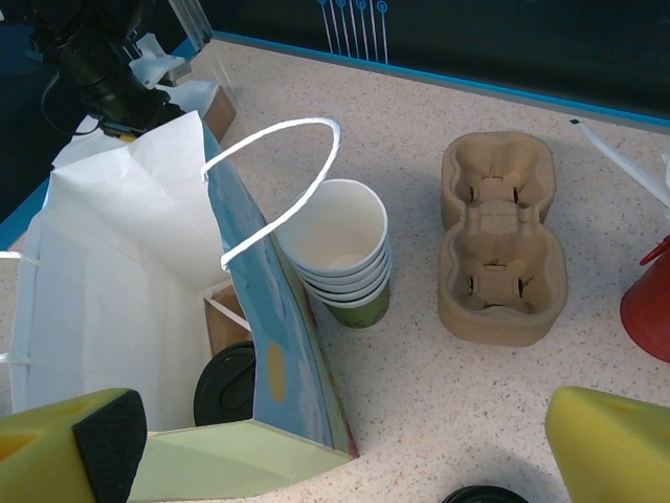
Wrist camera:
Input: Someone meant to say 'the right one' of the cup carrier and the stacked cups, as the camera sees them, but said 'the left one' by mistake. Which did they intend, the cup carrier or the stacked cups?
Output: the cup carrier
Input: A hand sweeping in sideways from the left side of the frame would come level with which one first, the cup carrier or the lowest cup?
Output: the lowest cup
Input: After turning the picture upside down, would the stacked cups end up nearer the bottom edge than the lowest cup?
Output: yes
